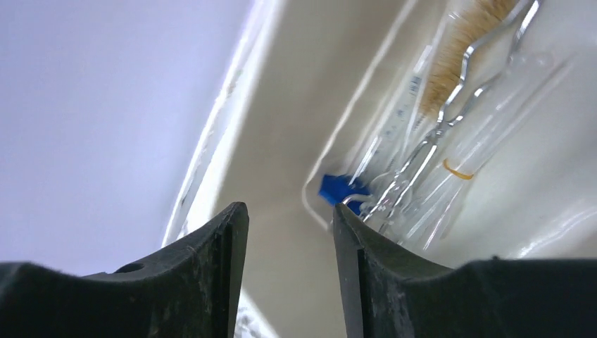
### the spot at pixel (444, 246) further than 40cm from cam
True or false?
False

### depth from camera for the spot at pixel (491, 136)
21.3cm

### Compute the depth of the spot at pixel (183, 141) in camera coordinates.
46.0cm

### Distance from camera: which is greater, the spot at pixel (375, 255) or the spot at pixel (281, 270)?
The spot at pixel (281, 270)

### What's the distance from my viewpoint to the spot at pixel (552, 54)?
18.3cm

### How much distance separates the camera from the spot at pixel (279, 191)?
26.8cm

### distance from the spot at pixel (183, 141) to the spot at pixel (552, 54)?
43.2cm

### How far is the spot at pixel (279, 191) away from the spot at pixel (444, 246)?
14.8cm

